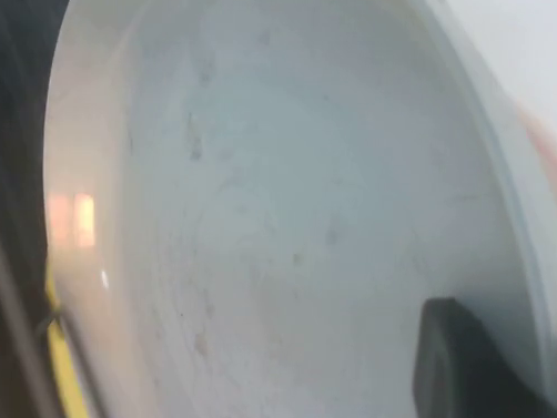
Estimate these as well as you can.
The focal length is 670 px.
- The spot at (545, 23) nearer to the lens than the spot at (275, 386)?
Options: No | Yes
- No
- What's the depth of the spot at (234, 106) in this frame?
Options: 9.7 centimeters | 26.7 centimeters | 16.1 centimeters
- 16.1 centimeters
- Between the spot at (275, 386) and the spot at (545, 23), how far is it?
Options: 38.9 centimeters | 59.4 centimeters
- 38.9 centimeters
- Tell me the distance between the spot at (322, 342) and the spot at (333, 233).
Options: 5.0 centimeters | 1.3 centimeters | 9.6 centimeters | 2.6 centimeters
- 2.6 centimeters
- Checking: how far is the spot at (333, 233) from my camera right now?
Options: 56.0 centimeters | 28.3 centimeters | 14.3 centimeters | 110.7 centimeters
- 14.3 centimeters
